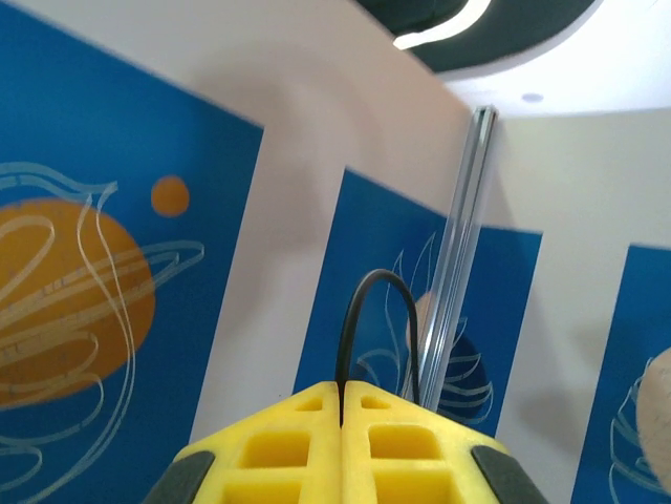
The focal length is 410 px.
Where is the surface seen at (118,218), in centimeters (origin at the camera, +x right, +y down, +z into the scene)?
(-18.1, -2.7, 34.1)

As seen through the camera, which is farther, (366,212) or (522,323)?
(522,323)

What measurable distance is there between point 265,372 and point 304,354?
0.06 metres

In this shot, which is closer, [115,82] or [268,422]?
[268,422]

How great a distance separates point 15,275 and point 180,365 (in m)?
0.16

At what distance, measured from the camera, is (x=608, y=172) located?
57.4 centimetres

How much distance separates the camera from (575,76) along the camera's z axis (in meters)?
2.25

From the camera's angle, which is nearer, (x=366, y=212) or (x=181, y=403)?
(x=181, y=403)

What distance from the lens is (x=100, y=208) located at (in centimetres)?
33.0

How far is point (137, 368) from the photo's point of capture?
0.37m

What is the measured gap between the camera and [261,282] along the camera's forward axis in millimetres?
450

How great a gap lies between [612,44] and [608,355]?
2.12m

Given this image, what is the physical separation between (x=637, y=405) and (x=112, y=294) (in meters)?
0.60

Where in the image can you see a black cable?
[346,326]

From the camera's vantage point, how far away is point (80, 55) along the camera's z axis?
0.31 meters

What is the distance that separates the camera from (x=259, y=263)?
1.456ft

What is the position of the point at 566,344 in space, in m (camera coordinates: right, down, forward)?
(0.321, 0.130, 0.570)

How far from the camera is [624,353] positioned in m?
0.53
